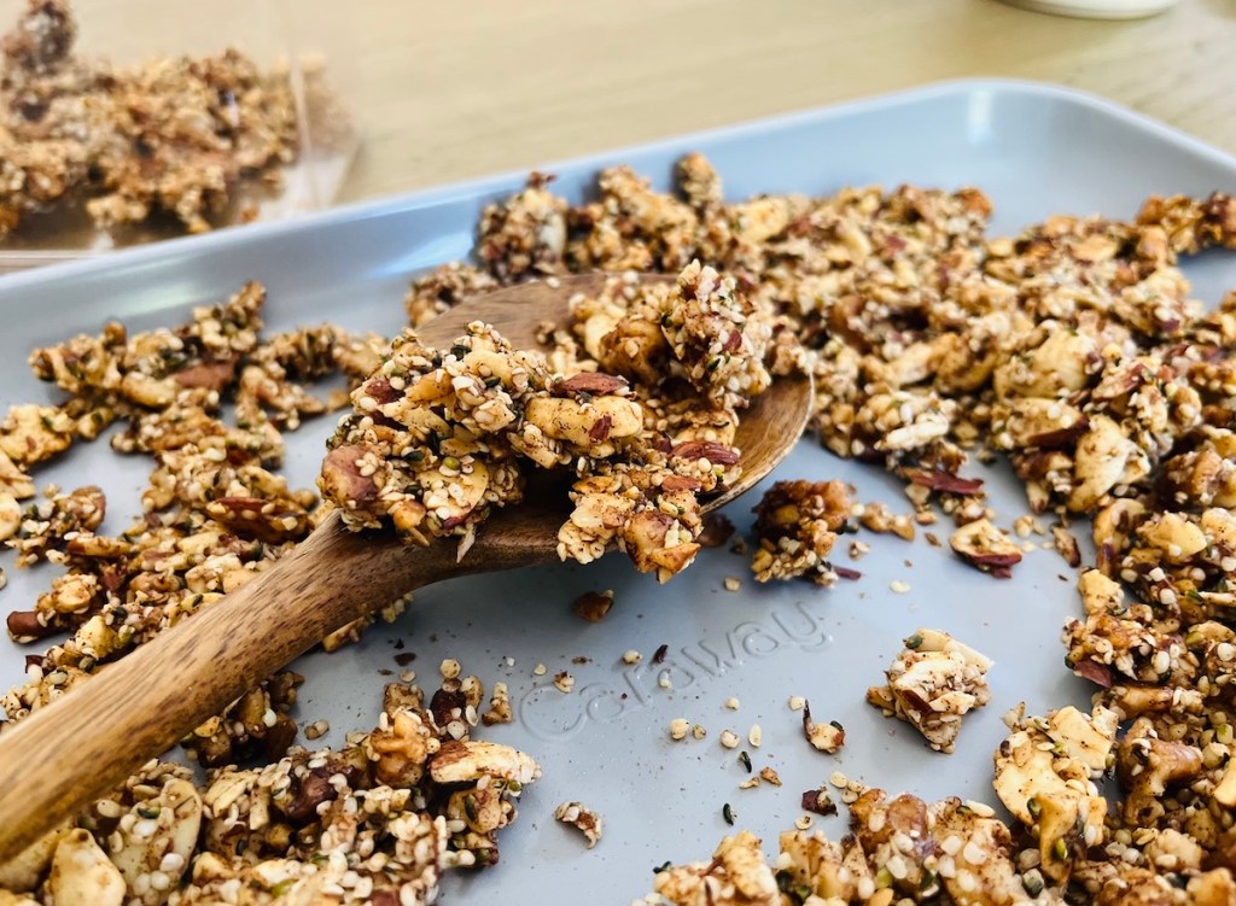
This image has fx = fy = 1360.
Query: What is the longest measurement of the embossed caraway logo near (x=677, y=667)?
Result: 52 millimeters.
